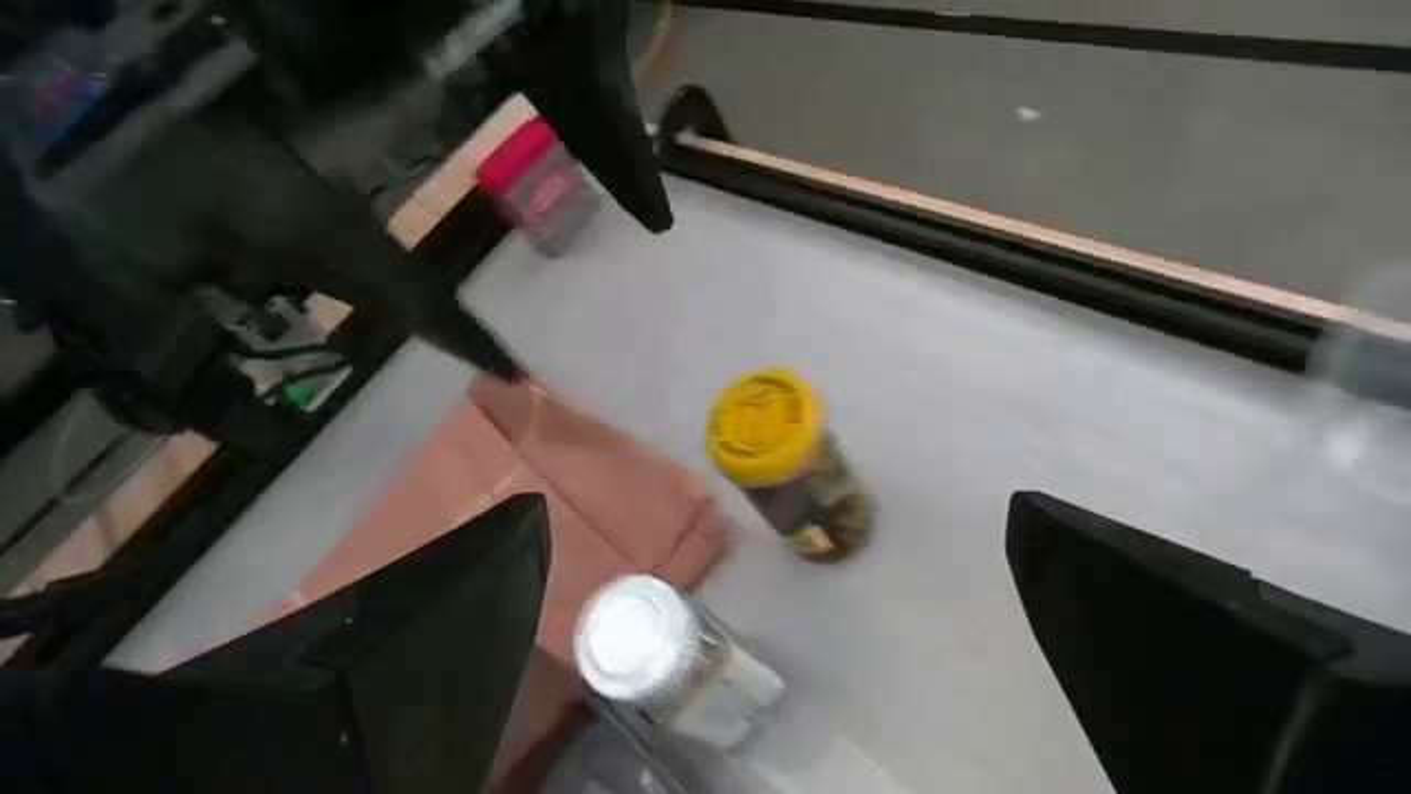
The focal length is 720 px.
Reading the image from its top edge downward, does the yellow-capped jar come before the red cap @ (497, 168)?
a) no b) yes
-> a
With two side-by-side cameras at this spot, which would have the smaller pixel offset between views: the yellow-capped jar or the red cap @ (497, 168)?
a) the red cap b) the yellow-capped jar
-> a
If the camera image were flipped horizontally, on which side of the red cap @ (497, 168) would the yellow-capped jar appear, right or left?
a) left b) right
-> a
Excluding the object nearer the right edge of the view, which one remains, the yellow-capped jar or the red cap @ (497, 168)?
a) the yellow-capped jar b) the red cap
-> b
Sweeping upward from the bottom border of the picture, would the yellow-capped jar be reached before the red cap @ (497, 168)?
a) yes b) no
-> a
